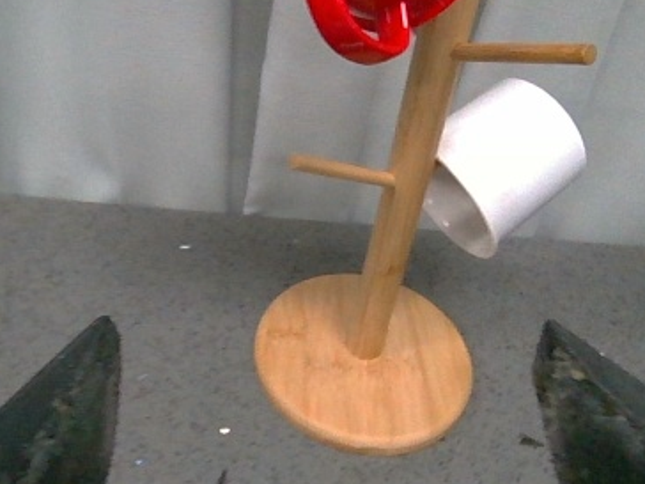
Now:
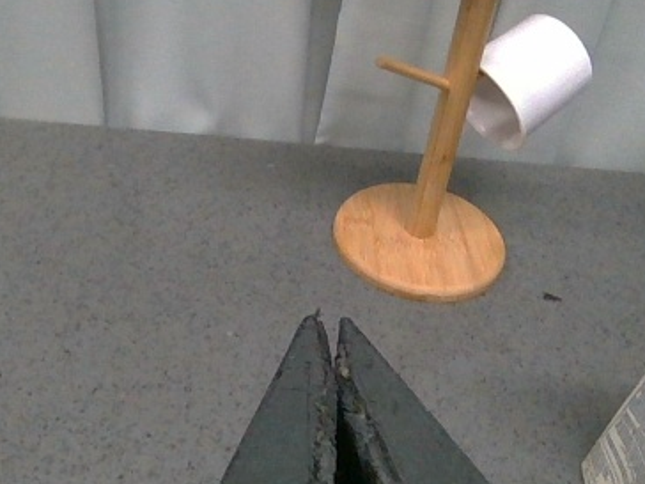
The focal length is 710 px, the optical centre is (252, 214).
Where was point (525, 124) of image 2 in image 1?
[497, 230]
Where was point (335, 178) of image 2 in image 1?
[265, 264]
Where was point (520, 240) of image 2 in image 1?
[491, 351]
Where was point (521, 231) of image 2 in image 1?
[494, 337]
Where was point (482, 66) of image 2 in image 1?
[439, 155]
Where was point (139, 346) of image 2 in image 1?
out of view
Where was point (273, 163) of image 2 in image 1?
[189, 244]
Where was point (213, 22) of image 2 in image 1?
[107, 71]
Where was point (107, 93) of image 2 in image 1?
out of view
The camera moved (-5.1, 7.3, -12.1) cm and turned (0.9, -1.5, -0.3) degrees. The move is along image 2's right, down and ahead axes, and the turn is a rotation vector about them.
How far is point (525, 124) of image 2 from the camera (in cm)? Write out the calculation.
In image 1: (497, 230)
Lens distortion: small
With the camera's turn undone = (497, 230) rotated by (-0.9, 1.5, 0.3) degrees = (518, 243)
Disparity in y = 243 - 124 = 119 px
Pixels from centre = 243 - 214 = 29 px
Depth = (focal length × move down - pixels from centre × move ahead) / disparity = (710 × 7.3 - 29 × (-12.1)) / 119 = (5183 - (-350.9)) / 119 = 5533.9 / 119 = 46.5 cm
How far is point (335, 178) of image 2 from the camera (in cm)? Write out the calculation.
In image 1: (265, 264)
Lens distortion: small
With the camera's turn undone = (265, 264) rotated by (-0.9, 1.5, 0.3) degrees = (283, 275)
Disparity in y = 275 - 178 = 97 px
Pixels from centre = 275 - 214 = 61 px
Depth = (focal length × move down - pixels from centre × move ahead) / disparity = (710 × 7.3 - 61 × (-12.1)) / 97 = (5183 - (-738.1)) / 97 = 5921.1 / 97 = 61.0 cm
